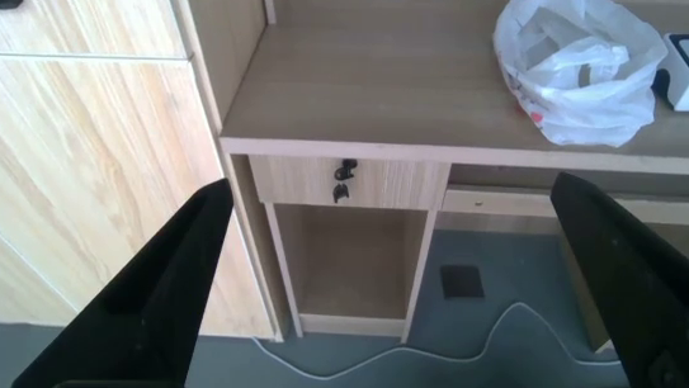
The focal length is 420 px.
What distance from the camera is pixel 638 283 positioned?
0.089m

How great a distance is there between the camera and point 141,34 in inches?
17.79

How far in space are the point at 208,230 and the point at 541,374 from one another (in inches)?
42.42

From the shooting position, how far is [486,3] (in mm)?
795

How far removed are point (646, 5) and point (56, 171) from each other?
3.516 ft

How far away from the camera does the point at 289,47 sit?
0.687 m

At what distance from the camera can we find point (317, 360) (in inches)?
38.83

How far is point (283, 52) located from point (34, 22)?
12.74 inches

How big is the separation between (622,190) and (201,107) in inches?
23.55

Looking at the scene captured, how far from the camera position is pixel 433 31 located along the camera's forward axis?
727 millimetres

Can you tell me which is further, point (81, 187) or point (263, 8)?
point (263, 8)

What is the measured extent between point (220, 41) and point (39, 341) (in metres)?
0.920

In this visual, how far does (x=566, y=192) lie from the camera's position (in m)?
0.122

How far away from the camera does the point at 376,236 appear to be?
3.537 ft

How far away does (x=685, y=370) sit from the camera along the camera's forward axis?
7.6cm

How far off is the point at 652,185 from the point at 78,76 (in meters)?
0.778

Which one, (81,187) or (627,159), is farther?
(81,187)

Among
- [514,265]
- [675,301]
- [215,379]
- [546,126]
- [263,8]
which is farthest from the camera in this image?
[514,265]

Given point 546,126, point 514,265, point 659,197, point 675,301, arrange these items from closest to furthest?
point 675,301, point 546,126, point 659,197, point 514,265

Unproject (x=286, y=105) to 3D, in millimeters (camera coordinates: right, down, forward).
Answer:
(-83, -122, 590)

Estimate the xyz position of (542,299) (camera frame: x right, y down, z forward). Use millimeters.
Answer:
(516, 278, 1092)

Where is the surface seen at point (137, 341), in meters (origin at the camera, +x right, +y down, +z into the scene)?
(-0.038, 0.027, 0.077)
